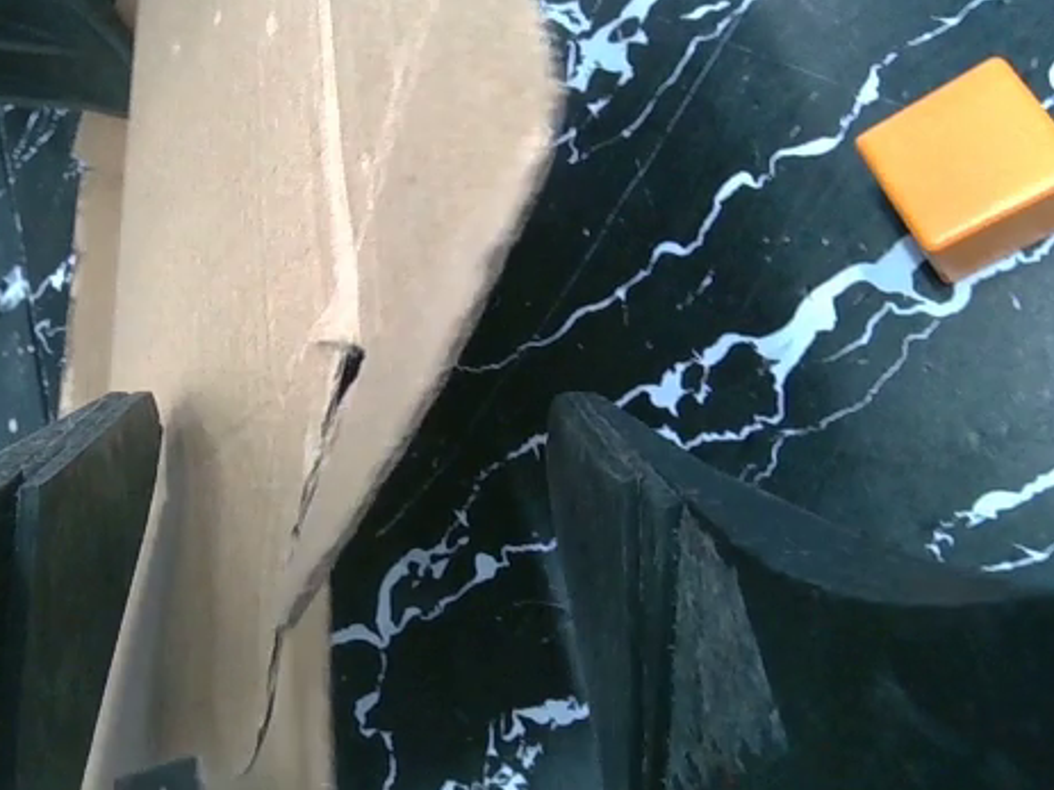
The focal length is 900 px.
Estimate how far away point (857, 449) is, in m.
0.19
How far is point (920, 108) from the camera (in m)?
0.17
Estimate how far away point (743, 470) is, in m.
0.21
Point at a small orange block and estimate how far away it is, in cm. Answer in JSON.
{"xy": [982, 176], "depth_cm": 16.4}
